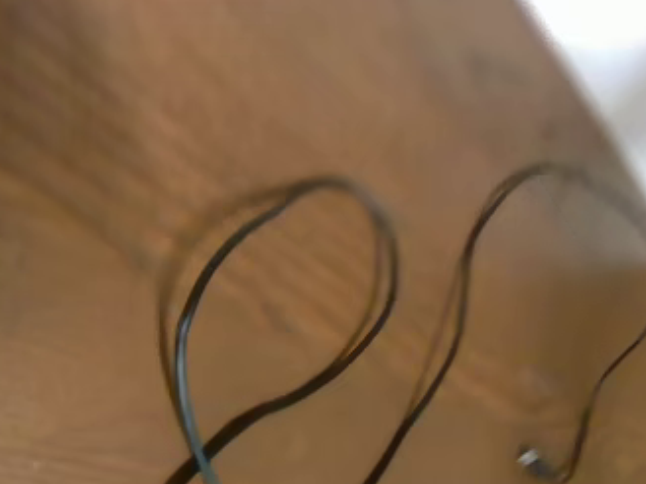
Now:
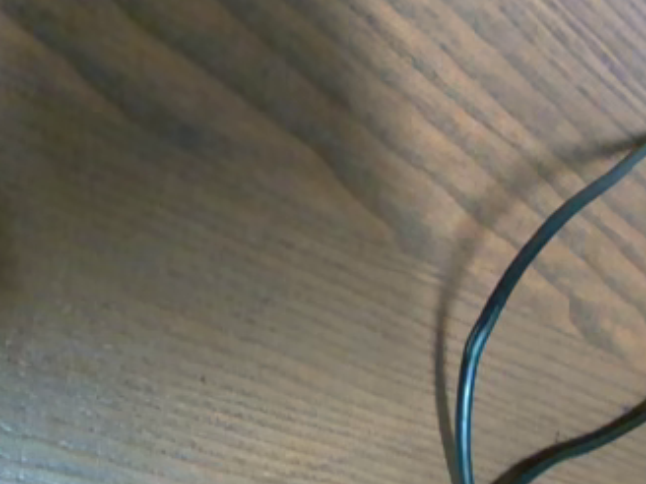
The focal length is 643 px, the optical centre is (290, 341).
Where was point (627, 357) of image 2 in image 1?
[307, 339]
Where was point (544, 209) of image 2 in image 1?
[227, 235]
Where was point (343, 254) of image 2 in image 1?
[81, 273]
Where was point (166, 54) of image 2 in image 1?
out of view
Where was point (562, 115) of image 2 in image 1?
[237, 171]
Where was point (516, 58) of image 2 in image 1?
[199, 132]
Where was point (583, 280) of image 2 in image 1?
[267, 285]
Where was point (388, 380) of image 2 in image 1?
[125, 363]
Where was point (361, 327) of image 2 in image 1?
[99, 325]
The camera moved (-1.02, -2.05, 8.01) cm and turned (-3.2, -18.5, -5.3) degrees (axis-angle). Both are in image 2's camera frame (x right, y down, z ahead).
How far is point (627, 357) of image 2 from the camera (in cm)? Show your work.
In image 1: (307, 339)
Lens distortion: small
With the camera's turn undone = (307, 339) rotated by (3.2, 18.5, 5.3) degrees = (526, 313)
Parallax in x = 526 − 627 = -101 px
Pixels from centre = 526 − 290 = 236 px
Depth = (focal length × move right − pixels from centre × move ahead) ÷ parallax = (643 × (-1.02) − 236 × 8.01) ÷ (-101) = (-655.86 − 1890.36) ÷ (-101) = -2546.22 ÷ (-101) = 25.2 cm
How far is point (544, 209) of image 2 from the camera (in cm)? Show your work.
In image 1: (227, 235)
Lens distortion: small
With the camera's turn undone = (227, 235) rotated by (3.2, 18.5, 5.3) degrees = (450, 199)
Parallax in x = 450 − 544 = -94 px
Pixels from centre = 450 − 290 = 160 px
Depth = (focal length × move right − pixels from centre × move ahead) ÷ parallax = (643 × (-1.02) − 160 × 8.01) ÷ (-94) = (-655.86 − 1281.6) ÷ (-94) = -1937.46 ÷ (-94) = 20.6 cm
